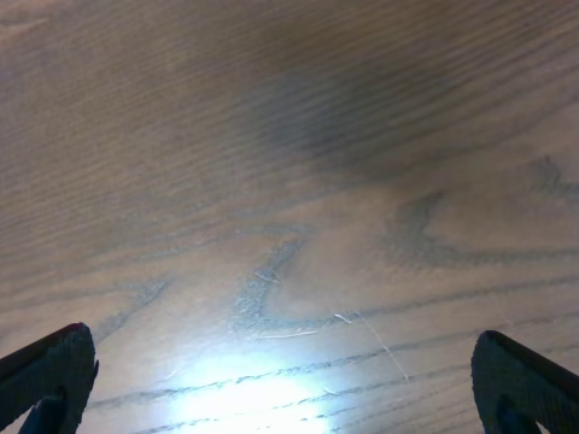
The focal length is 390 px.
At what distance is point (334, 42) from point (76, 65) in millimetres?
158

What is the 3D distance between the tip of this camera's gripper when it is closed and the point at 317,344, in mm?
126

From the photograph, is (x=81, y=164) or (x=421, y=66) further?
(x=81, y=164)

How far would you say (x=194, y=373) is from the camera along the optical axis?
222 millimetres

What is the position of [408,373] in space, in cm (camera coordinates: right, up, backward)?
(6.3, -8.3, -20.9)

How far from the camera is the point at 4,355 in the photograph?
9.31 inches

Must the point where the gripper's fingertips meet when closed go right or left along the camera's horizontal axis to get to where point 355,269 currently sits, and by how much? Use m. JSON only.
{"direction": "right", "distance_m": 0.038}

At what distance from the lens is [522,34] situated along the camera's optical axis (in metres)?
0.208

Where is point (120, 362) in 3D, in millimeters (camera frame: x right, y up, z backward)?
(-100, -86, -228)

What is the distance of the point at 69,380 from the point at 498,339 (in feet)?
0.313

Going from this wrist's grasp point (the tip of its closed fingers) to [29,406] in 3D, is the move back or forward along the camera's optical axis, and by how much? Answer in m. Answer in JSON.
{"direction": "back", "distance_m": 0.023}

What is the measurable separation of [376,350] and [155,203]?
0.493 ft

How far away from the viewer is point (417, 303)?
21.0 cm

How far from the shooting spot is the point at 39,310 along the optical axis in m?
0.235

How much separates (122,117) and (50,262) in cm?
9.9

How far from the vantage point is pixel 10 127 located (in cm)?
24.1

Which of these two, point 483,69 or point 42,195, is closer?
point 483,69

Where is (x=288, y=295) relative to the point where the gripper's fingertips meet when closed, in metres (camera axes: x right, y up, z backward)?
(0.002, -0.009, -0.123)

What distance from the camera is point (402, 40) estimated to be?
215 mm

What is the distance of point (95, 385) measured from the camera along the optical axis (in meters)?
0.229

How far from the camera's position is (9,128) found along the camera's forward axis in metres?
0.241

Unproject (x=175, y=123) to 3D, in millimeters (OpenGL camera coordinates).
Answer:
(-67, 55, -228)

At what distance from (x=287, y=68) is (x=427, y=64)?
0.251 feet

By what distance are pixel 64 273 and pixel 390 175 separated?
201 mm

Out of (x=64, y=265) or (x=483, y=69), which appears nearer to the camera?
(x=483, y=69)
